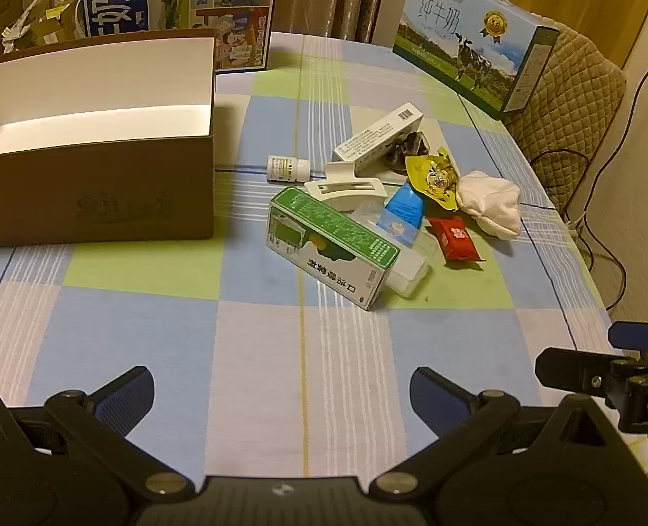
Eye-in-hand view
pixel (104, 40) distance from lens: 38 centimetres.
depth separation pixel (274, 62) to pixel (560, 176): 32 centimetres.
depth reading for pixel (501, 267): 42 centimetres.
